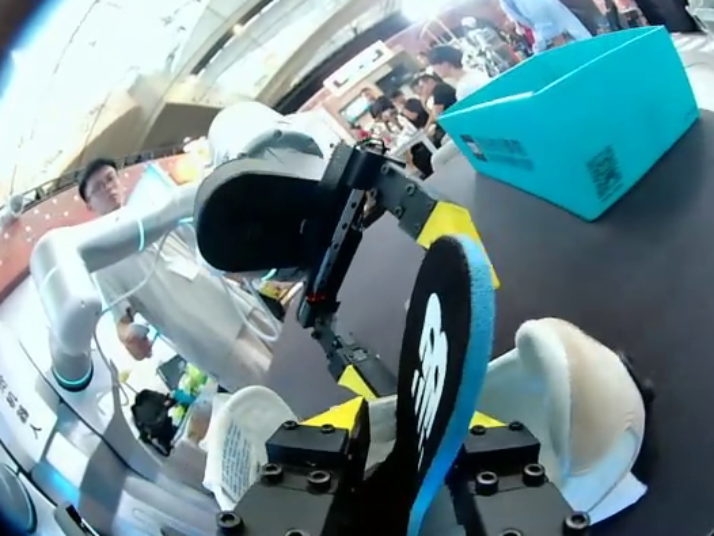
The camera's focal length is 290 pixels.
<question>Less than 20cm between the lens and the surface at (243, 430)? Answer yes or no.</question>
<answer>Yes.</answer>
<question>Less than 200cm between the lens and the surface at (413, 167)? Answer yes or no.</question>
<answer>No.</answer>
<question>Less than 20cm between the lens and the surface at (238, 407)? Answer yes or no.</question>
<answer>Yes.</answer>
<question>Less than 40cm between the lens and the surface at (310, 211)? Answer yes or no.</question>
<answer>Yes.</answer>
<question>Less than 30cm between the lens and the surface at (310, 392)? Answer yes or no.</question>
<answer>No.</answer>
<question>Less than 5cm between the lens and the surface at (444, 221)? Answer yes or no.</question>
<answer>No.</answer>
